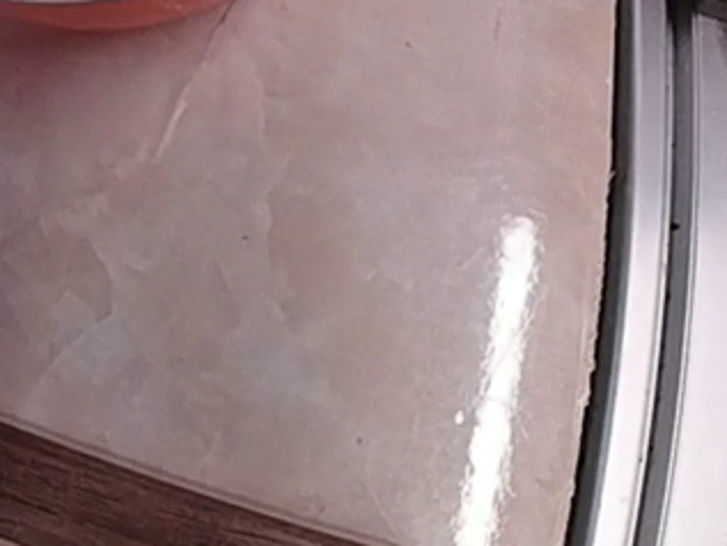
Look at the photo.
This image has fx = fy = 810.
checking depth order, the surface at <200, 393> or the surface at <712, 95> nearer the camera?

The surface at <200, 393> sits closer.

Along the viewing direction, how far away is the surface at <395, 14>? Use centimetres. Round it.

About 20 cm.

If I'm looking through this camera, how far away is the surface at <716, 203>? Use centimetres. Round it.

About 20 cm.

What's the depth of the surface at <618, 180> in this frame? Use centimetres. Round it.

Around 20 cm.

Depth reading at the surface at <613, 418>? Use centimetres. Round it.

Maybe 18 cm.

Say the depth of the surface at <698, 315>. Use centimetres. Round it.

About 19 cm from the camera.

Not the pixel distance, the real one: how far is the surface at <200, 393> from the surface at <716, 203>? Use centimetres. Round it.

My estimate is 14 cm.

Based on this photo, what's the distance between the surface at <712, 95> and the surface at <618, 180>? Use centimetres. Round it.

Straight line: 4 cm.

